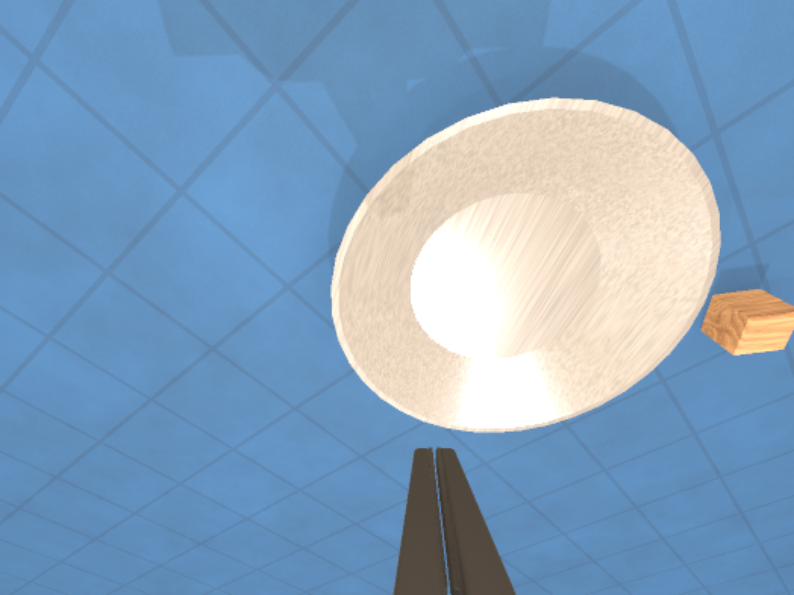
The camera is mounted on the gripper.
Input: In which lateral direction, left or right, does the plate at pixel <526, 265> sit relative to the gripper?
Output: Going by the photo, right.
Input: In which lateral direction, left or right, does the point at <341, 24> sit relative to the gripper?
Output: Going by the photo, left.
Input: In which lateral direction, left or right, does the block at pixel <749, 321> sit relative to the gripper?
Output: Going by the photo, right.
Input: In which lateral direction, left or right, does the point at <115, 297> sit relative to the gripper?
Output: Going by the photo, left.
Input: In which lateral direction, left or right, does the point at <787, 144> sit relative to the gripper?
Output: Going by the photo, right.
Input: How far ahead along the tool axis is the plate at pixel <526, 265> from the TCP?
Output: 83 millimeters along the approach axis.
